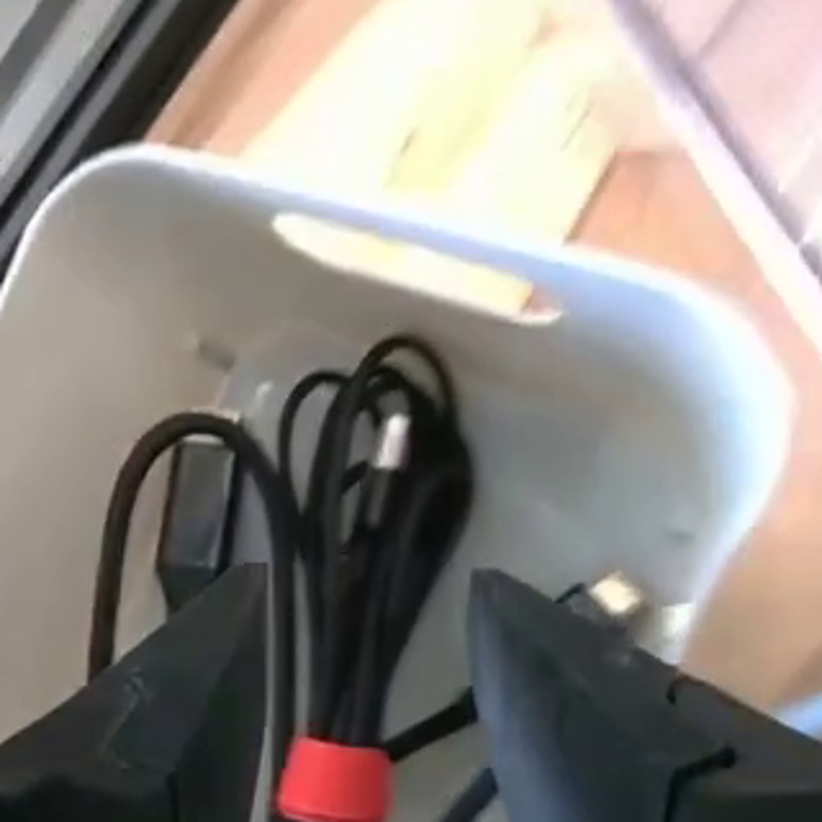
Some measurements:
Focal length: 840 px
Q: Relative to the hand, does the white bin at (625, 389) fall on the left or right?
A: right
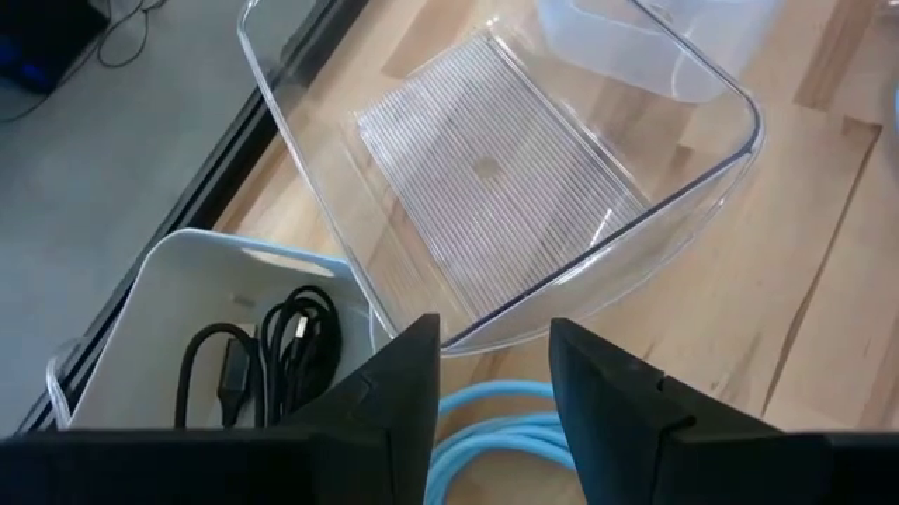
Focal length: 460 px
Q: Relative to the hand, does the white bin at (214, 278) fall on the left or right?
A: left
